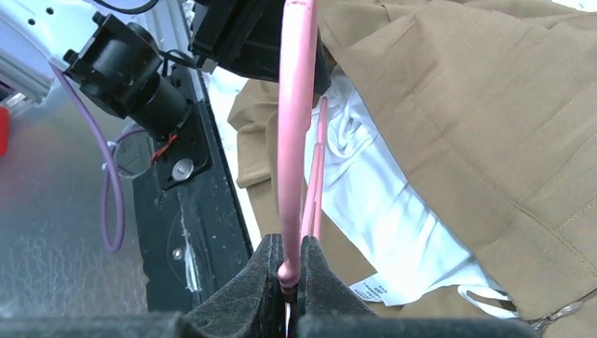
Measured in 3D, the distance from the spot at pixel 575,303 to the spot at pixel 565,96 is 6 in.
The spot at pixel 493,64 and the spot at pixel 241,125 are 10 in apart.
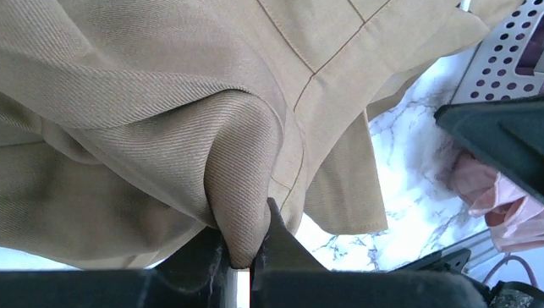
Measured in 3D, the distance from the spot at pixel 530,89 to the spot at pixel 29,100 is 16 in.
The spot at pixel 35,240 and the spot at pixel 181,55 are 4 in apart.
